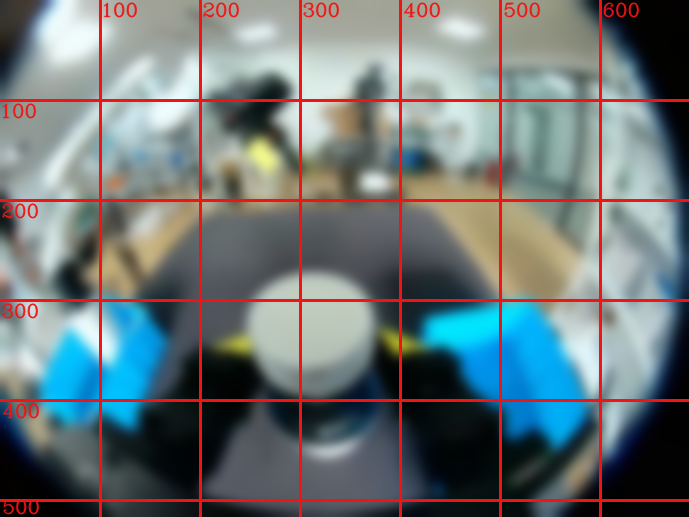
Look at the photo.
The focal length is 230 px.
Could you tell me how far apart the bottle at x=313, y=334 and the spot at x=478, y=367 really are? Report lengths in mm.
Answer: Roughly 261 mm.
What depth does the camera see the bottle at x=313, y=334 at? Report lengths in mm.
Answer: Roughly 69 mm.
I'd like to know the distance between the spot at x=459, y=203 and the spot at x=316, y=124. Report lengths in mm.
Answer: Roughly 2810 mm.
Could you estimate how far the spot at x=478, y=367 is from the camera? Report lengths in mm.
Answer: Roughly 210 mm.
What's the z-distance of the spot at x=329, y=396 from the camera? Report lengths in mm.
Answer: Roughly 73 mm.
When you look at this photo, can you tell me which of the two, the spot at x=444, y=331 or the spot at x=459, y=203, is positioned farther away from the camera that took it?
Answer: The spot at x=459, y=203.
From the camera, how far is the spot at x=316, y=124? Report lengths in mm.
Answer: Roughly 3682 mm.
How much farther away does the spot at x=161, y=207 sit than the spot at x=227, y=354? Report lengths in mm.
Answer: Roughly 2268 mm.
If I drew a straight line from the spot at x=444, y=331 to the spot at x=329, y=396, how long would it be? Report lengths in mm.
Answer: Roughly 188 mm.
